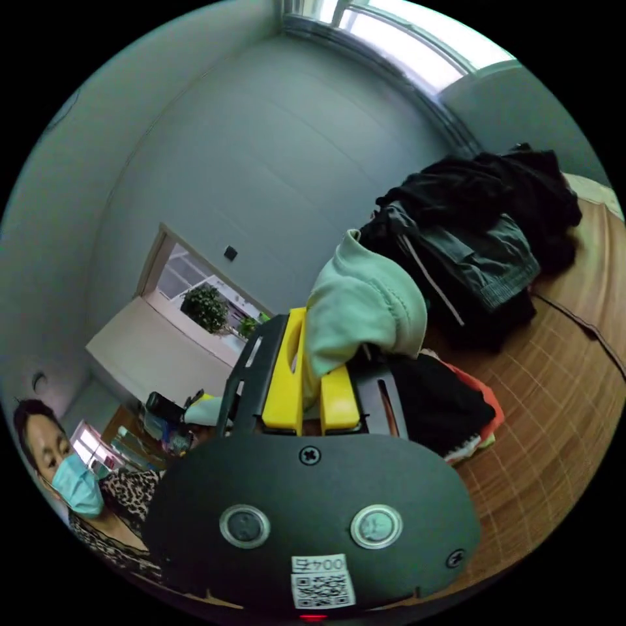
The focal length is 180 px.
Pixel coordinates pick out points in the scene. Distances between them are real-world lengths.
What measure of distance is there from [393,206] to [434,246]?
0.258m

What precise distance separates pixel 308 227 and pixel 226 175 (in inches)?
37.35

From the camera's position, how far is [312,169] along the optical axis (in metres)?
1.329

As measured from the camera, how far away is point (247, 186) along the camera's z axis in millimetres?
1350

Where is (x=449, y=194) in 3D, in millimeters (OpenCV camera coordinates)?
(436, -395, 408)

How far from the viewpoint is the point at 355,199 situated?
146.6 centimetres

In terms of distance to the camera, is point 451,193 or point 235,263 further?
point 235,263

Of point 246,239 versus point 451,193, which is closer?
point 451,193

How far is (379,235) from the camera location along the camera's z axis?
63.7 centimetres

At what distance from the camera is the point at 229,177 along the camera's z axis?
128.8cm

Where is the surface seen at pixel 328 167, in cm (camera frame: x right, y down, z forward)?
(13.0, -136.5, 132.8)

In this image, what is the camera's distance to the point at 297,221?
5.052 feet

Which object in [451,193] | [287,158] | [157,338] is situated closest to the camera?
[451,193]

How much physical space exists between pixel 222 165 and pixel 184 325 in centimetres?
202.3

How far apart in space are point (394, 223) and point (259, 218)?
4.410 feet

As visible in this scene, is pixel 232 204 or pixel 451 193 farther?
pixel 232 204

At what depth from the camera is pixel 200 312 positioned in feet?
8.532

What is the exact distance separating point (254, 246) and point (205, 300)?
1629mm

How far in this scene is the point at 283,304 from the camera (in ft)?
6.188

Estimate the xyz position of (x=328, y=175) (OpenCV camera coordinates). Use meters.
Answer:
(0.130, -1.288, 1.365)

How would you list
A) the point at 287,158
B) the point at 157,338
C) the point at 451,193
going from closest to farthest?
the point at 451,193
the point at 287,158
the point at 157,338

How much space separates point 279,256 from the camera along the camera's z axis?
5.483 ft

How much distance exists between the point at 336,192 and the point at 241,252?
3.464 ft
